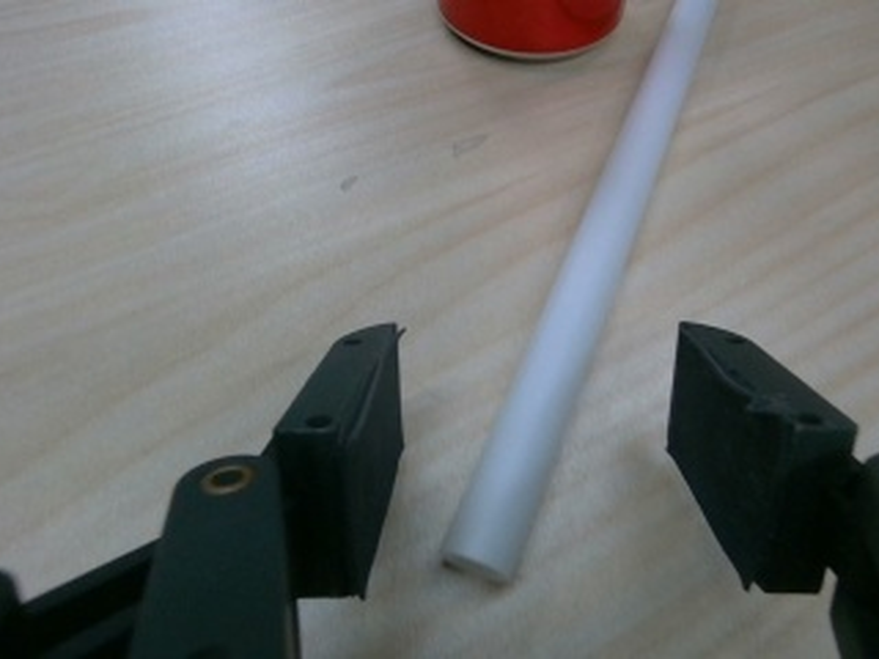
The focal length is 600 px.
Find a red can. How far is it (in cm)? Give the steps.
Position in the image: (520, 28)
Edge pixels: (451, 28), (613, 28)
Apparent size = 613 - 451 = 162 px
Actual size: about 4.6 cm
Depth = focal length * actual size / apparent size = 600 * 4.6 / 162 = 17.0 cm
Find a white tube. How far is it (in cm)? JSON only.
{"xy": [495, 514], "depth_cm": 9.8}
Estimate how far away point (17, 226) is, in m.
0.134
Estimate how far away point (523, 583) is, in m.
0.102
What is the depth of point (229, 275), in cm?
13.0
